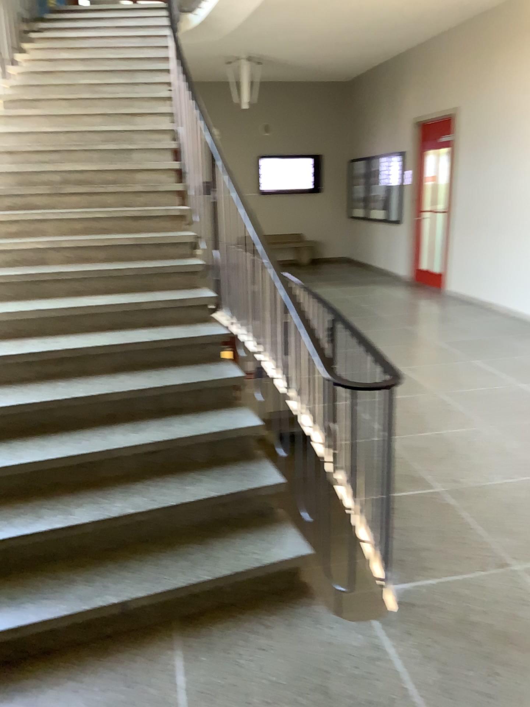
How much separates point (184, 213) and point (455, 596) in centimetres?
286

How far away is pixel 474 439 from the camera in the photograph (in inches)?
142

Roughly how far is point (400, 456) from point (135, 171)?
283 centimetres

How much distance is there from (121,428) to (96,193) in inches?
85.6

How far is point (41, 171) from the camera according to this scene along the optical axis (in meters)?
4.54

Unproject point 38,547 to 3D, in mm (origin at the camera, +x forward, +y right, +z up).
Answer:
(2287, -874, -780)

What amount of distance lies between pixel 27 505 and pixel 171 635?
0.81 metres

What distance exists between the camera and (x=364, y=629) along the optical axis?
2105 millimetres

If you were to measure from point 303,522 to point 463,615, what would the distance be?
701mm

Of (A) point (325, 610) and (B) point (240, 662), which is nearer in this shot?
(B) point (240, 662)

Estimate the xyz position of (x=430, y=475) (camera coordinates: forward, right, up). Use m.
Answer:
(3.18, 0.90, -0.70)

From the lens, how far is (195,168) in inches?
152

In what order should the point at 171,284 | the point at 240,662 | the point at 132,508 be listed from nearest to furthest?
the point at 240,662 < the point at 132,508 < the point at 171,284

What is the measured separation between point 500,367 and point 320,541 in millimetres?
3157

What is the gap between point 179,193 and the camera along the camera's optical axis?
13.8ft

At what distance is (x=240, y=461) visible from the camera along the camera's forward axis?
2742 millimetres

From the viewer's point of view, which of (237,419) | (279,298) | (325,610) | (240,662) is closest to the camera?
(240,662)

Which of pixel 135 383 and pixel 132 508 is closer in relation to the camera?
pixel 132 508

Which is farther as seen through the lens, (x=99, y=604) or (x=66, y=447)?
(x=66, y=447)

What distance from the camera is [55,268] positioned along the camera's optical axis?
12.1 ft

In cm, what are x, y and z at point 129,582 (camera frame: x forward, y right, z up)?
(218, -50, -88)

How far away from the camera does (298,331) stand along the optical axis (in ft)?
8.08

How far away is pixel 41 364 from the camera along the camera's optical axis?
3010mm
